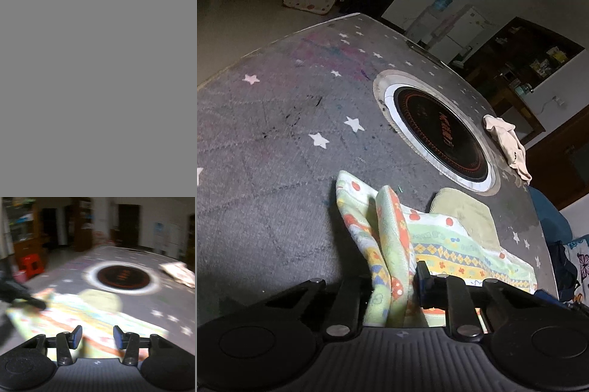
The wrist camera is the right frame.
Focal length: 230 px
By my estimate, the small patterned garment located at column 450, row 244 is 8 inches from the camera.
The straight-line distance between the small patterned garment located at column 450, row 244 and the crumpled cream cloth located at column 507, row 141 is 18 inches.
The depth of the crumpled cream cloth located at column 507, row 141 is 21 inches.
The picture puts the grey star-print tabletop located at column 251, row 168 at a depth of 6 inches.
